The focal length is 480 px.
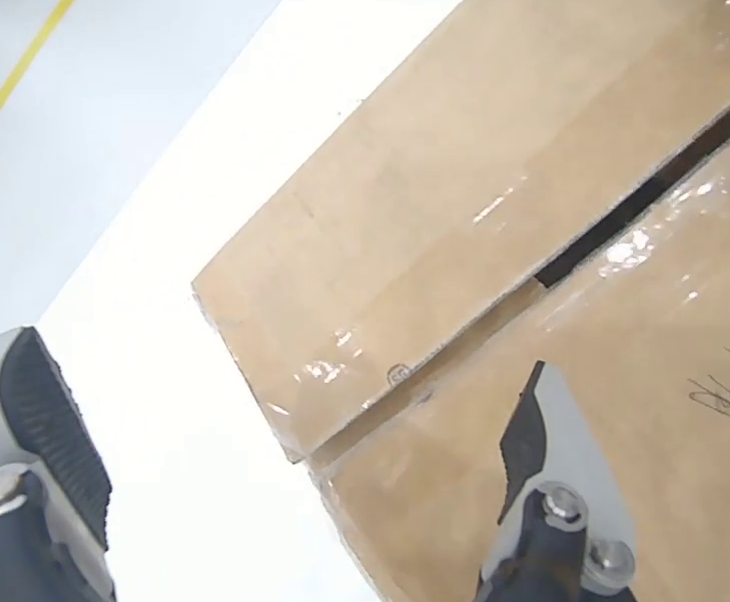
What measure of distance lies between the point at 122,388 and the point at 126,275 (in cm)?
12.1

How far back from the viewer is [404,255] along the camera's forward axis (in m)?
0.212

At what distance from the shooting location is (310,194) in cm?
23.5

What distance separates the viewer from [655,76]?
0.189 metres

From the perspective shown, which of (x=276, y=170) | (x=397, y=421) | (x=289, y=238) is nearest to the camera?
(x=397, y=421)

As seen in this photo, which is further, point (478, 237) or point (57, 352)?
point (57, 352)

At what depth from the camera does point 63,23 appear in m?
1.741

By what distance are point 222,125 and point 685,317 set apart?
44.4 cm

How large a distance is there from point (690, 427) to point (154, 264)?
1.497 feet

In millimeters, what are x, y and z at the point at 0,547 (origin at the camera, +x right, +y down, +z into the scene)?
(-55, 37, 61)

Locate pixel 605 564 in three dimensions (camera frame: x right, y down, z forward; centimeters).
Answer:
(4.1, 4.5, 8.3)

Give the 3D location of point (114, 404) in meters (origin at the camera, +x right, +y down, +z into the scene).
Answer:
(-0.254, 0.104, 0.451)

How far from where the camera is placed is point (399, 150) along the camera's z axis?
223 mm

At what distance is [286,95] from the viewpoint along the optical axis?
46.6 centimetres

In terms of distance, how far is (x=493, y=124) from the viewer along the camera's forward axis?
0.687 ft

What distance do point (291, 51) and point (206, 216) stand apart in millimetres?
179

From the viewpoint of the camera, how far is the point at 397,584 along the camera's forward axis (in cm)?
17.5

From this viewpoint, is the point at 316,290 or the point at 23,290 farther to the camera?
the point at 23,290

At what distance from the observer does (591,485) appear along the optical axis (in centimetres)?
9.4

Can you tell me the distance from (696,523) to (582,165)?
0.126 meters

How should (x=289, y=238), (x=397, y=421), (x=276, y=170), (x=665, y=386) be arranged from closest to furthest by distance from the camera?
1. (x=665, y=386)
2. (x=397, y=421)
3. (x=289, y=238)
4. (x=276, y=170)

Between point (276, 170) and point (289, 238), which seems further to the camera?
point (276, 170)

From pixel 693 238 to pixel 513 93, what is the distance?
0.293 ft
